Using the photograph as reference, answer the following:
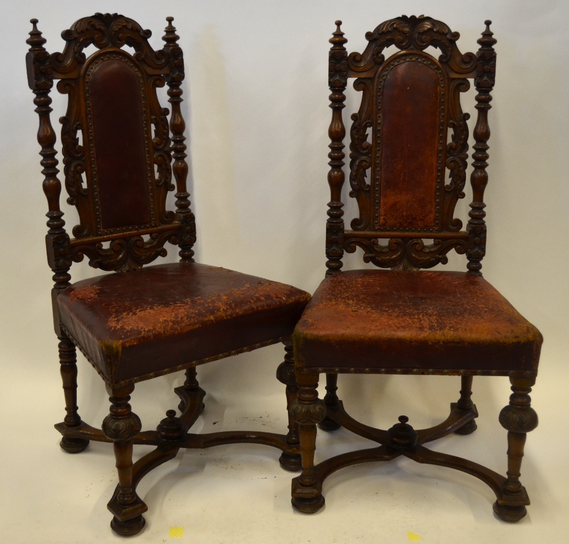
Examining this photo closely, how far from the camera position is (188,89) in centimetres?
257

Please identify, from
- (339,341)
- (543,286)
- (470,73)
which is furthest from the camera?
(543,286)

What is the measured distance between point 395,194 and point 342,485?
975 millimetres

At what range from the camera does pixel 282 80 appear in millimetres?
2514

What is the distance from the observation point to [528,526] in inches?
76.2

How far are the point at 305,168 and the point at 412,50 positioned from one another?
2.01ft

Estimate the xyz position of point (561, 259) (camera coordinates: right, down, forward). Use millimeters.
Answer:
(1071, -47, 2596)

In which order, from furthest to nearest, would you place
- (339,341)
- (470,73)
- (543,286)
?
(543,286) → (470,73) → (339,341)

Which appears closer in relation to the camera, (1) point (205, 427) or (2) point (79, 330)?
(2) point (79, 330)

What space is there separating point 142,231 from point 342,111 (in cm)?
86

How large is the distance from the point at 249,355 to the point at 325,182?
0.78 metres

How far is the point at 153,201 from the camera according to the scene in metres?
2.35

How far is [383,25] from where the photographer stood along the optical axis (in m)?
2.18

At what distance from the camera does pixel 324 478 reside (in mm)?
2098

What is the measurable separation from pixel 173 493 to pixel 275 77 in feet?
4.95

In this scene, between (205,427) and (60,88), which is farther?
(205,427)

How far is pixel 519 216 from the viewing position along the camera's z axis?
2.56 m

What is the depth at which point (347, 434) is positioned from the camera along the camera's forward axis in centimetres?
247

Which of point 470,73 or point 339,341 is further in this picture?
point 470,73

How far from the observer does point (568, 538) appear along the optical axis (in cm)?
189

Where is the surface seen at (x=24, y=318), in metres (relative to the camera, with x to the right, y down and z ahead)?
(-1.08, 0.19, 2.78)

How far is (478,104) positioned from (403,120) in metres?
0.25

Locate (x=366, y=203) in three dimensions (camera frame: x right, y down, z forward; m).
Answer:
(0.28, -0.24, 2.31)
